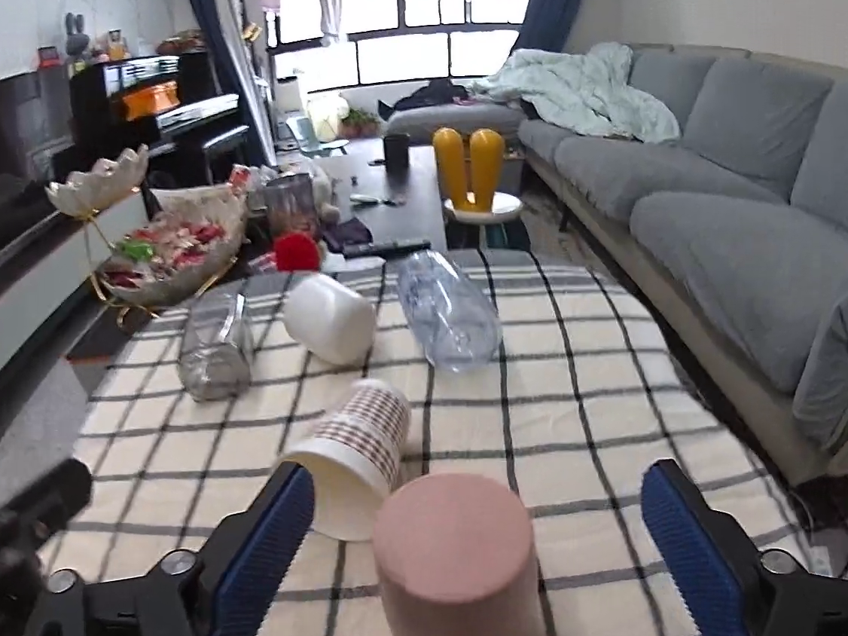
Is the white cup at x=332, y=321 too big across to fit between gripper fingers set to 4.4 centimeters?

Yes

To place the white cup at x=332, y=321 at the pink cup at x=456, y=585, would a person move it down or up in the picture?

Down

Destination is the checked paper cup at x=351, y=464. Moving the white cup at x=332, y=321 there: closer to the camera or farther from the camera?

Closer

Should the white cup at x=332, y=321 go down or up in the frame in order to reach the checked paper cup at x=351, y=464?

Down

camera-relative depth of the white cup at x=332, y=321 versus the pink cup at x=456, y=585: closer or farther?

Farther

